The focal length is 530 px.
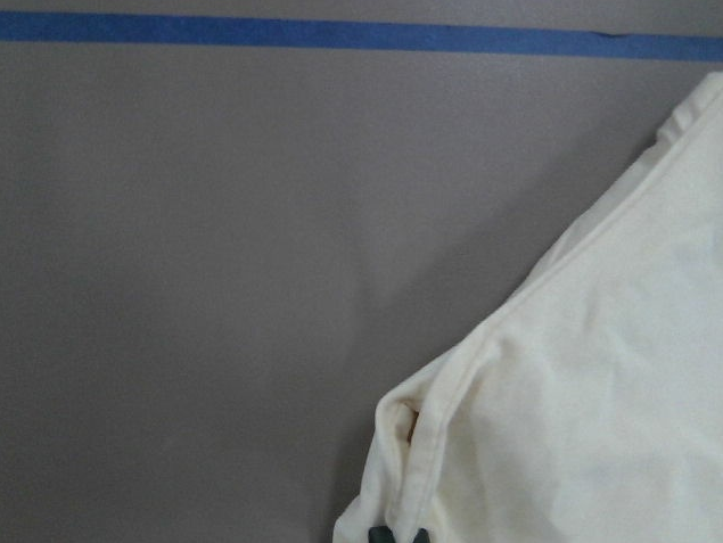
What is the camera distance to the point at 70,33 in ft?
0.566

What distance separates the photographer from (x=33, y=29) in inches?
6.73

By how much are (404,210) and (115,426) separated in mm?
116

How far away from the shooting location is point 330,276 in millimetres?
178

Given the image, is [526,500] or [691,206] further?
[691,206]

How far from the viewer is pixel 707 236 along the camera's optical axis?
7.15 inches

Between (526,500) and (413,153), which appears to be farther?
(413,153)

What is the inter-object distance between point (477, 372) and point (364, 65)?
0.111 m

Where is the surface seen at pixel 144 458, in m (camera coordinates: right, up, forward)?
(-0.068, -0.059, 0.165)

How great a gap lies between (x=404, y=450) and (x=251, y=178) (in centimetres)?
9.9

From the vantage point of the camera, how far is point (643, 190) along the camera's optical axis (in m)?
0.179

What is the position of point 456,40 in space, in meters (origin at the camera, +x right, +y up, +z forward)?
(0.034, 0.083, 0.190)

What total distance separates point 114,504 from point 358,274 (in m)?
0.105

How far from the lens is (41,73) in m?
0.170

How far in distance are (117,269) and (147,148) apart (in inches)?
1.59

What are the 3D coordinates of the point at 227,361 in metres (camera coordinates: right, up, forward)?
(-0.043, -0.029, 0.171)

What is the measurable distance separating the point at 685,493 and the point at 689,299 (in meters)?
0.062

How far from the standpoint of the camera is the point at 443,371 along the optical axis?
0.151m

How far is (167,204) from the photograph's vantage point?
6.79 inches

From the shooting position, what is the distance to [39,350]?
0.537ft
